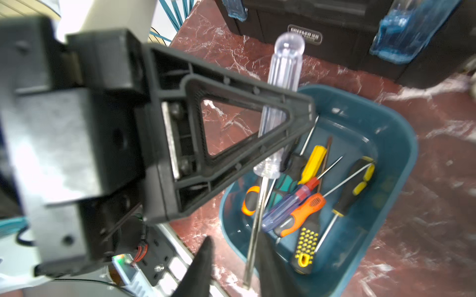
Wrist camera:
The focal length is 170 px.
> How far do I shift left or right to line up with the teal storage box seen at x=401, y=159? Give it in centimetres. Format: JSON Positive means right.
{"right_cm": 19.2}
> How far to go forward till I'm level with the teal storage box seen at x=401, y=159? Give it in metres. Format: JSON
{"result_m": 0.104}
